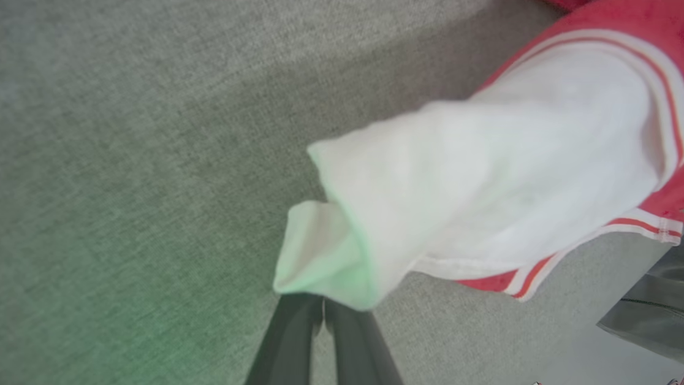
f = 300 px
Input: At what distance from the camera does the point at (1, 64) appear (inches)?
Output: 2.5 in
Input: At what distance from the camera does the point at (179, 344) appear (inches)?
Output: 3.6 in
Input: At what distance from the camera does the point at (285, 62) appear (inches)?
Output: 3.4 in
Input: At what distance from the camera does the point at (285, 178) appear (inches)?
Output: 3.7 in
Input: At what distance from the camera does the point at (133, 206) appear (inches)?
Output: 3.1 in
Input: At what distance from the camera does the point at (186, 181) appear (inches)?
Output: 3.3 in
